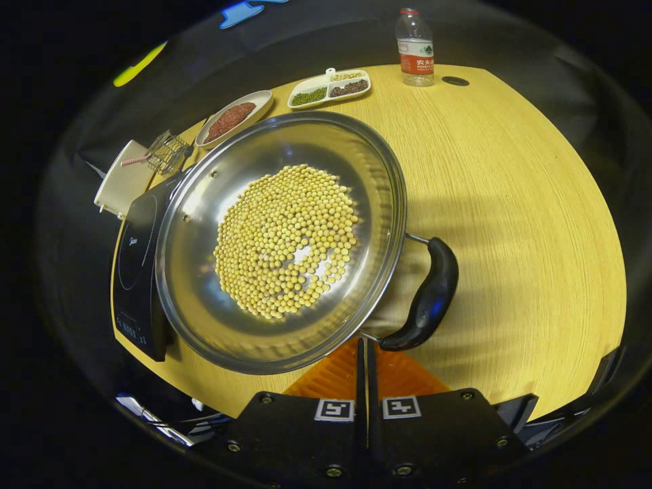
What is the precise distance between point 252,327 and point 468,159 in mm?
306

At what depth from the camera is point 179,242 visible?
239 millimetres

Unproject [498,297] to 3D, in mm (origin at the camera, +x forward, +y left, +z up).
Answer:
(138, -146, -52)

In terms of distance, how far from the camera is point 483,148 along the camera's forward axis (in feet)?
0.626

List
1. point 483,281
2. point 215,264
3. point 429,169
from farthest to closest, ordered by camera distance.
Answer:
point 215,264 → point 429,169 → point 483,281

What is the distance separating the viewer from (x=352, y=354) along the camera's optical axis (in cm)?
11.1

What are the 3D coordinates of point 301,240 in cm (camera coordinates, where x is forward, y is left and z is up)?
(20.7, 2.3, 0.4)

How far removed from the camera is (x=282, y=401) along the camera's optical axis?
6.1cm

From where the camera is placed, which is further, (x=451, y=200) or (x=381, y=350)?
(x=451, y=200)

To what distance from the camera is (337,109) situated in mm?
302

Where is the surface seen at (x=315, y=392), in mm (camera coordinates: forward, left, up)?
(76, 8, -74)

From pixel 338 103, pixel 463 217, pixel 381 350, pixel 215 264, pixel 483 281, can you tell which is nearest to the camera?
pixel 381 350

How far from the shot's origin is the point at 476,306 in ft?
0.473

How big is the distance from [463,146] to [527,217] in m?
0.125

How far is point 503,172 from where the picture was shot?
0.566 ft

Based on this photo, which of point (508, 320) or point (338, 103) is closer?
point (508, 320)

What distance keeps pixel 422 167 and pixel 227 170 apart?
23.8 cm

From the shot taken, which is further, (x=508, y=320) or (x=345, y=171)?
(x=345, y=171)

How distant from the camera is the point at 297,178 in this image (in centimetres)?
23.3

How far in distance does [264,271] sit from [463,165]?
0.251 meters

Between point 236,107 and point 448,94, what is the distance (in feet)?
1.497

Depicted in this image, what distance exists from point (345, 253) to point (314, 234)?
3.8 centimetres

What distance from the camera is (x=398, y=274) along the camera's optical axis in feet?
0.592
